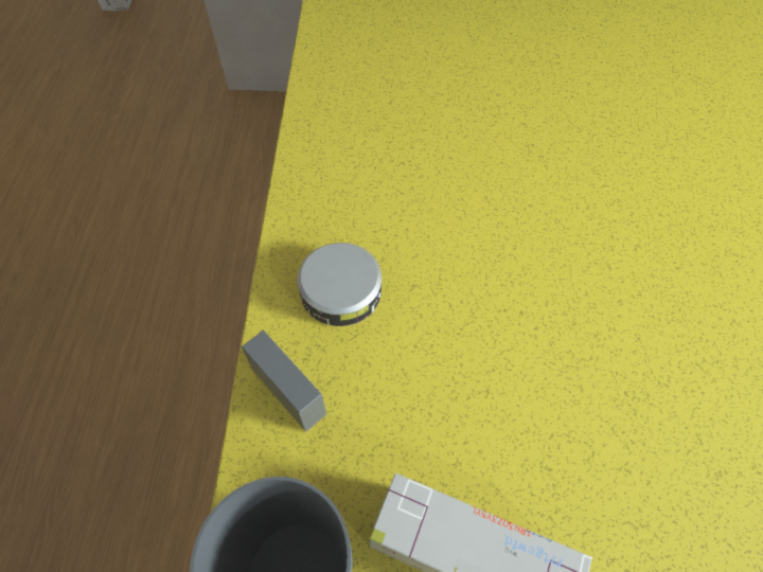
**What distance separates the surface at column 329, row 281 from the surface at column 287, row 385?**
12.2 cm

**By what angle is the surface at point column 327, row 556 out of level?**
0°

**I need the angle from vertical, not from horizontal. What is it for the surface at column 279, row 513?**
8°

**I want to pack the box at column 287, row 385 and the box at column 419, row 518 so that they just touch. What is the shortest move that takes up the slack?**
8.9 cm

